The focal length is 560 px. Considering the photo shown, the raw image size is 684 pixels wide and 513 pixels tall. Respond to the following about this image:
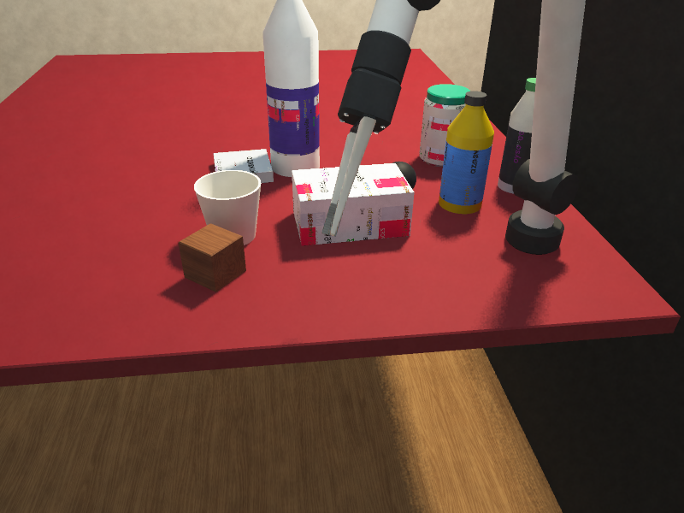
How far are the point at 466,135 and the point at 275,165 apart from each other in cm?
34.5

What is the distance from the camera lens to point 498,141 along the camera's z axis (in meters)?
1.13

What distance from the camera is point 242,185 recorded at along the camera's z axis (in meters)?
0.81

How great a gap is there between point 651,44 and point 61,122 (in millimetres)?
1183

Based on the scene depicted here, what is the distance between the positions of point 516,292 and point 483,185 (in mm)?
219

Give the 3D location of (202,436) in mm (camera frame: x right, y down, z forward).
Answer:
(-417, 537, 1663)

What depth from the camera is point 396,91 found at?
544 mm

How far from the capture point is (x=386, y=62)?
1.776ft

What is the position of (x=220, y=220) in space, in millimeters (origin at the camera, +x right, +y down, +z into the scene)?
(-165, -49, 755)

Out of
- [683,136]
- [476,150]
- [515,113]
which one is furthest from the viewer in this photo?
[683,136]

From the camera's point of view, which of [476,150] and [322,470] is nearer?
[476,150]

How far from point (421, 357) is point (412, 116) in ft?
3.22

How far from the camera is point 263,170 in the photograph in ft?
3.12

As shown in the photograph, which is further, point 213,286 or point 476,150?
point 476,150

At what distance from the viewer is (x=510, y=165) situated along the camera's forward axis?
91.6 centimetres

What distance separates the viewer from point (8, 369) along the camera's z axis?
1.944ft

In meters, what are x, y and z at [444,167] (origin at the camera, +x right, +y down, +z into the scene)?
(0.159, -0.139, 0.864)

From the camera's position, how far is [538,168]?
72.5 cm

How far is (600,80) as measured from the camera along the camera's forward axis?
3.906ft

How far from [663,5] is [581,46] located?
10.51 inches

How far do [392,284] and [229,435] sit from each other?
45.00 inches

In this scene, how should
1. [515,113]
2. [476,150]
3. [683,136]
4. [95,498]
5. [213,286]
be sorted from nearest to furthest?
[213,286] < [476,150] < [515,113] < [683,136] < [95,498]

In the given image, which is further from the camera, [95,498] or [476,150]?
[95,498]
